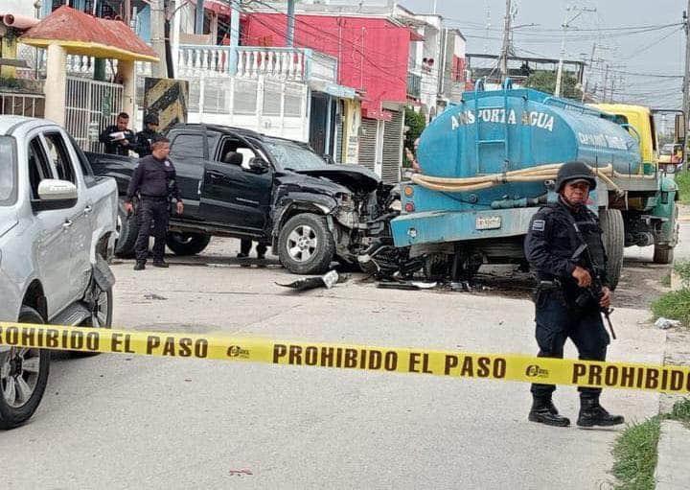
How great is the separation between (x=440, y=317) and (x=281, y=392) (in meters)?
4.17

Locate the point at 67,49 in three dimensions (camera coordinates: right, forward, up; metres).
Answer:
(-4.78, 18.88, 3.37)

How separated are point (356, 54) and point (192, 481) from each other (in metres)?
42.6

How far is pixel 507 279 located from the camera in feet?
51.9

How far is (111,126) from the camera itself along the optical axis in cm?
1878

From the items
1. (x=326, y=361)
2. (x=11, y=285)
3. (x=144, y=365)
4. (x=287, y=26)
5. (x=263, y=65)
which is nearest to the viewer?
(x=326, y=361)

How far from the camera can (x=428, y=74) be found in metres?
63.0

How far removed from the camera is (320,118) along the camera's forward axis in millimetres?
38500

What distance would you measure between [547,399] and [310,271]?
7.64 metres

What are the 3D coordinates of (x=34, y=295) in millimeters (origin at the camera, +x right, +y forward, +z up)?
(-1952, 6871, -319)

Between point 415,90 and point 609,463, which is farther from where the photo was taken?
point 415,90

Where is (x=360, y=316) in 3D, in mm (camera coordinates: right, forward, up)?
(168, 11609, -762)

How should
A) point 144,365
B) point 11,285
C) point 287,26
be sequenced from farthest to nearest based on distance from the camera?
point 287,26, point 144,365, point 11,285

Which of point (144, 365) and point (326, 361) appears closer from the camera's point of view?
point (326, 361)

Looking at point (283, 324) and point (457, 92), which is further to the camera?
point (457, 92)

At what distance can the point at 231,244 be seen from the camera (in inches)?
785

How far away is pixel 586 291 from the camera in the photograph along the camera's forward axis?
6.85 meters

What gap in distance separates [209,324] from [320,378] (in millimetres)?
2528

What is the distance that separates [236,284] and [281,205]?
4.94 ft

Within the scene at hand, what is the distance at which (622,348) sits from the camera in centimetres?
1041

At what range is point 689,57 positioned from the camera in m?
63.1

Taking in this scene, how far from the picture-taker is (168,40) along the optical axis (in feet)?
71.8

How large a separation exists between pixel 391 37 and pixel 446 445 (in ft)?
141
